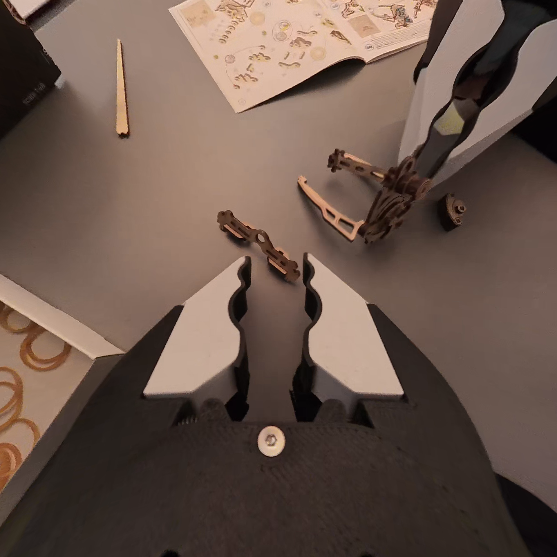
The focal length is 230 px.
The point at x=526, y=184 vs the point at x=137, y=233: how much deeper into the scene is the first?
4.7cm
If you measured straight from the point at x=502, y=438 to the point at x=305, y=217 with a ruler, what would you get?
21.5cm
For my depth test, please say which of the point at x=86, y=377 and the point at x=305, y=217 is the farther object.
The point at x=305, y=217
I want to know how far the point at x=502, y=438 is from the camera.
16.6cm
